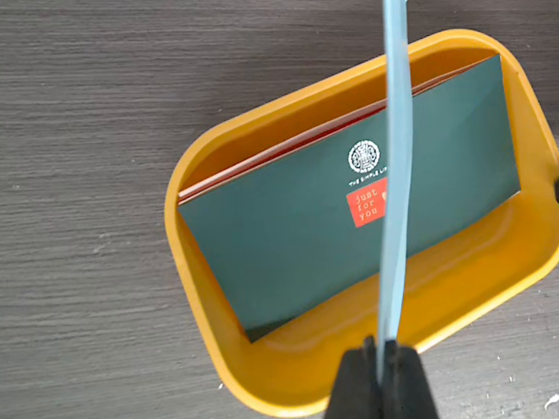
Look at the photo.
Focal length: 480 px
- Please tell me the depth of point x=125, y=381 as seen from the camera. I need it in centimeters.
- 36.1cm
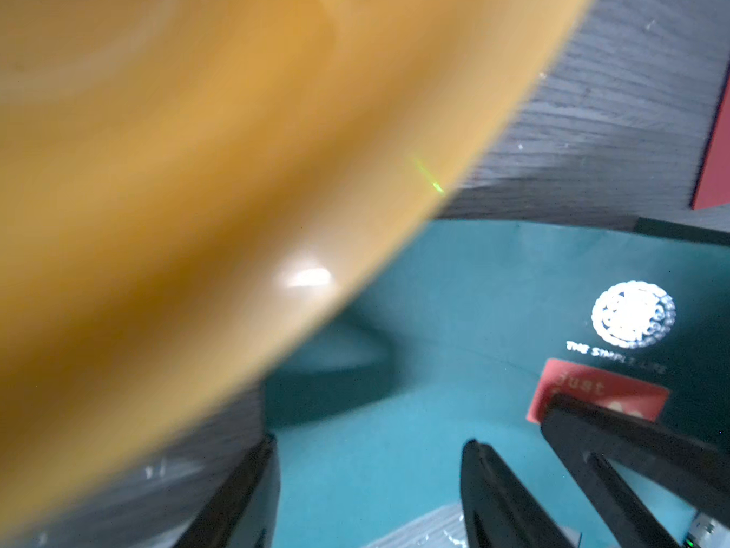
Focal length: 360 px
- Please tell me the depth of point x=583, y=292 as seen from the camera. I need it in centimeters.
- 12.0cm
